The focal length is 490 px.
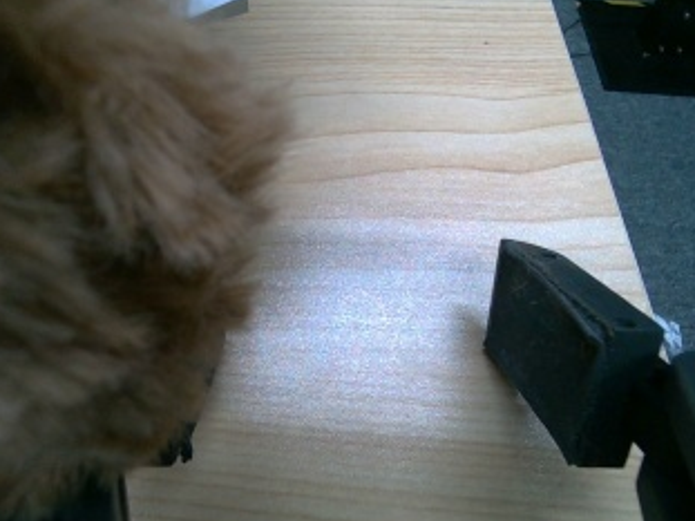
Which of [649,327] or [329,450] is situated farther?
[329,450]

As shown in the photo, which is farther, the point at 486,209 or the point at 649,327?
the point at 486,209

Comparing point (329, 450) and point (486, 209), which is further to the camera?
point (486, 209)

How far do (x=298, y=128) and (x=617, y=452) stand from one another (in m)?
0.105

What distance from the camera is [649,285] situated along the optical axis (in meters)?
0.842

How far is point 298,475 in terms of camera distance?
93 millimetres

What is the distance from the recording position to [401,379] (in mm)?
104

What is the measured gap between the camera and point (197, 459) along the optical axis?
9.3 centimetres

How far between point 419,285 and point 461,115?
2.25 inches

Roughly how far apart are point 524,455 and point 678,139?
1137 millimetres

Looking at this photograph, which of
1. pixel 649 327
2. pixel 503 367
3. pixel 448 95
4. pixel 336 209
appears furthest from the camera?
pixel 448 95

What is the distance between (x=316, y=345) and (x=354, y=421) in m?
0.018

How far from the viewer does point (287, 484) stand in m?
0.093

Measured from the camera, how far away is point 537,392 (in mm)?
80

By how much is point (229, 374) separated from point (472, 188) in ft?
0.253

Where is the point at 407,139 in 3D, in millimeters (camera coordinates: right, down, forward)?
(17, -34, 136)

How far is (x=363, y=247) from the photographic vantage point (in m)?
0.119

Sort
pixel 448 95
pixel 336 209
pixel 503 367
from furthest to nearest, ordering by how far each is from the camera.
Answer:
pixel 448 95, pixel 336 209, pixel 503 367

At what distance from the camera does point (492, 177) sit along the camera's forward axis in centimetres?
13.1

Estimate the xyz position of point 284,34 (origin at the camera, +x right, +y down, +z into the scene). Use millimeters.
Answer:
(-20, -73, 155)

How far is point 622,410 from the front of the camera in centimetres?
6.9

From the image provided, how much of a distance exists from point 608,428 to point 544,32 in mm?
138

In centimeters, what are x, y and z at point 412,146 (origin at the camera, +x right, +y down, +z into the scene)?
(1.8, -3.1, 13.5)
